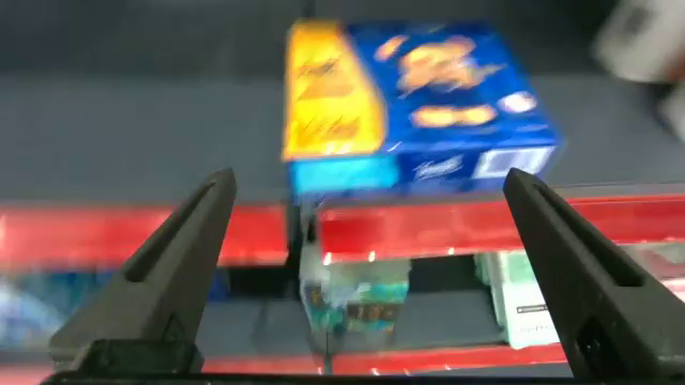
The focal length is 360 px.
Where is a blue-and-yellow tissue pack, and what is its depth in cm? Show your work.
Position in the image: (412, 102)
Edges: (285, 113), (535, 95)
Apparent span = √((535 - 285)² + (113 - 95)²) = 251 px
Real span ≈ 15.4 cm
Distance from the camera = focal length · real span / apparent span = 360 · 15.4 / 251 = 22.1 cm
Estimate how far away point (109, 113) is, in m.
0.28
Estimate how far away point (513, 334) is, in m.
0.55
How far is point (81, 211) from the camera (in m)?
0.22
